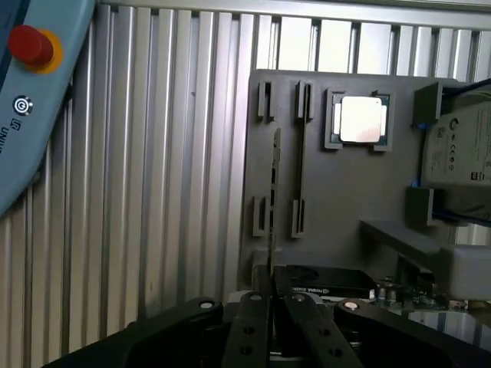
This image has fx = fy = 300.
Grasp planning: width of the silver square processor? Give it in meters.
0.040 meters
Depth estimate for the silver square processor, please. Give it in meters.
0.281 meters
